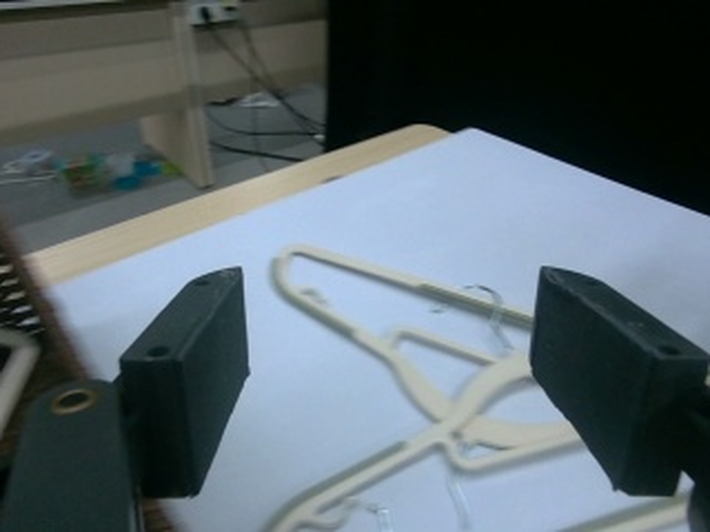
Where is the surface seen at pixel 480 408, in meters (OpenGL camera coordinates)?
(0.083, -0.095, -0.319)

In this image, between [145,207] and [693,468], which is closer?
[693,468]

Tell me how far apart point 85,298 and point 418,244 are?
0.975 feet

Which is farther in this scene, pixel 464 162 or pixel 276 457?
pixel 464 162

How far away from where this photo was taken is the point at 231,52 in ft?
5.30

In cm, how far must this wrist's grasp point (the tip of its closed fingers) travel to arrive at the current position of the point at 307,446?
21.1

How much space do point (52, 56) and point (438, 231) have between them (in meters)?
1.39

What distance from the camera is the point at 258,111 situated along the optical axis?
7.948ft

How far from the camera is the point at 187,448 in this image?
0.07 metres

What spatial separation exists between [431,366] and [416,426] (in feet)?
0.17

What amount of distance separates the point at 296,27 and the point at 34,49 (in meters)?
0.83

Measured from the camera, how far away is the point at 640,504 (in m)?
0.27

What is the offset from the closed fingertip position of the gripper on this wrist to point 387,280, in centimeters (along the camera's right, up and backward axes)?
(1.9, -0.6, -31.0)

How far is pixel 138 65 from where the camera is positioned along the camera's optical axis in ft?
4.87

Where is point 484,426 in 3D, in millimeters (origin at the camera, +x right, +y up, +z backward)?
(83, -103, -306)

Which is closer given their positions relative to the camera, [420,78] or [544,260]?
[544,260]

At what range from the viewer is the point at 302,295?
401 mm

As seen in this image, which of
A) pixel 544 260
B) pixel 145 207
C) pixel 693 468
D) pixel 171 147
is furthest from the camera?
pixel 171 147

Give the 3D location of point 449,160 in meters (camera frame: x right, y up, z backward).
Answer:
(0.122, 0.137, -0.624)

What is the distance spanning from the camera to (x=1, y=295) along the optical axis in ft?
1.05

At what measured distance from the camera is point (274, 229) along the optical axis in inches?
18.92

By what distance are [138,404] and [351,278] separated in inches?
14.12

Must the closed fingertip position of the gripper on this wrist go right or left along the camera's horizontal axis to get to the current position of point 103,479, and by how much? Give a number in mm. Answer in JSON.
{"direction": "left", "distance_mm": 37}

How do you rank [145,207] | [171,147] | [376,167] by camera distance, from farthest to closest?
[171,147]
[145,207]
[376,167]

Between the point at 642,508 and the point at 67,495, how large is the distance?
31.5cm

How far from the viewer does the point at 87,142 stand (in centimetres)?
206.9

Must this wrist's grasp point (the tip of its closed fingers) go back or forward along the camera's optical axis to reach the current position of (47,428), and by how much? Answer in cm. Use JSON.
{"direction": "back", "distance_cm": 5.4}
